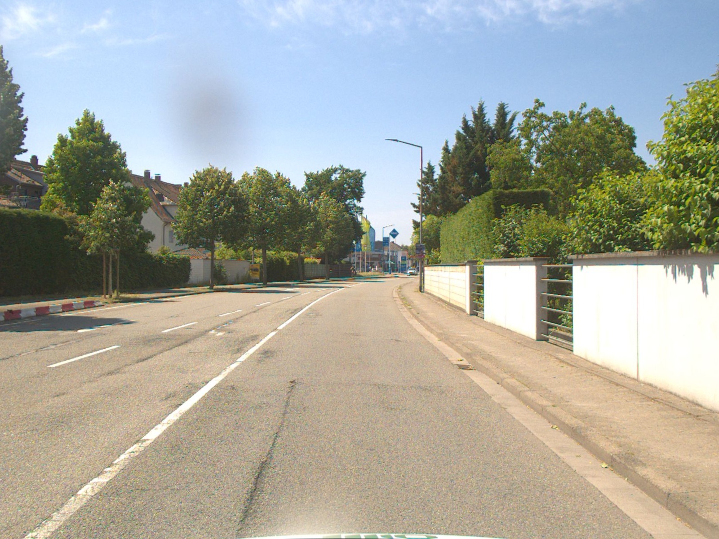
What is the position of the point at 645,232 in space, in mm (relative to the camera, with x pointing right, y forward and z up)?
(3970, 10182, 483)

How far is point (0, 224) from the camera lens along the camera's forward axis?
30.2 metres

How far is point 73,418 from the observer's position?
7207 mm

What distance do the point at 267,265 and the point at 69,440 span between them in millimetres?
61305

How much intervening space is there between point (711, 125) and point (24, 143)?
705 inches

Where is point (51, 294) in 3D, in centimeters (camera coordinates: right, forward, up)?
(-1464, 3418, -114)

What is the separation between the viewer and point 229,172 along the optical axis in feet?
146

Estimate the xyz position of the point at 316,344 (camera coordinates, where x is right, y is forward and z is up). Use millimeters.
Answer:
(-857, 14336, -1416)

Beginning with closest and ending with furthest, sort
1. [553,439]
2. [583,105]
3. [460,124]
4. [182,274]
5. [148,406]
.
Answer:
[553,439]
[148,406]
[182,274]
[583,105]
[460,124]

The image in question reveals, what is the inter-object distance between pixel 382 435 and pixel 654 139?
4.71m

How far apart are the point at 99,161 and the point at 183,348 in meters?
28.9

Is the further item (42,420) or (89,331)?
(89,331)

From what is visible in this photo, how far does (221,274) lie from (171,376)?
45871mm

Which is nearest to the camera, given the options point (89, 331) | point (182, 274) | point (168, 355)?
point (168, 355)

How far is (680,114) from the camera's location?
27.4 ft

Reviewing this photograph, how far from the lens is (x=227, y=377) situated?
9907 mm

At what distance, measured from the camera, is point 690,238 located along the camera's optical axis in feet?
26.4

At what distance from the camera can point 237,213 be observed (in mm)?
43084

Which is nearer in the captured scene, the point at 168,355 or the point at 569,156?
the point at 168,355

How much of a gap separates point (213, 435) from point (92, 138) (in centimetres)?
3717

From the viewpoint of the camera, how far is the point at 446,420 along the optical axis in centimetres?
730

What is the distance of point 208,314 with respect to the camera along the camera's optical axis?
23.3 meters

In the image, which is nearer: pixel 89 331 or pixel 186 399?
pixel 186 399
